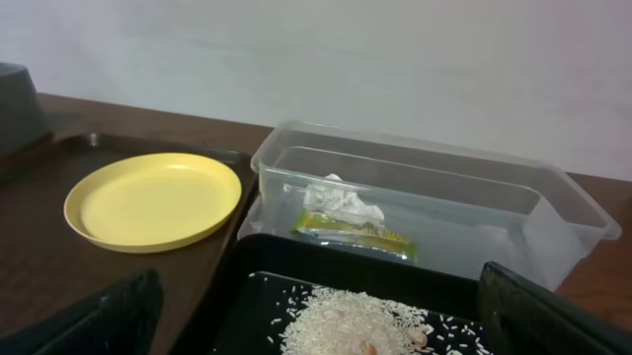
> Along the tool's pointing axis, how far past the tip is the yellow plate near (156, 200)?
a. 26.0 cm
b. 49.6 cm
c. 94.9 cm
a. 26.0 cm
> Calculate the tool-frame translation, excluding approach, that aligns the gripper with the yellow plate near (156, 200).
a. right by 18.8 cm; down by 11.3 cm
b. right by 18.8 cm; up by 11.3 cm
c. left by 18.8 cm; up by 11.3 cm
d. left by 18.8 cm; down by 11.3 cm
d. left by 18.8 cm; down by 11.3 cm
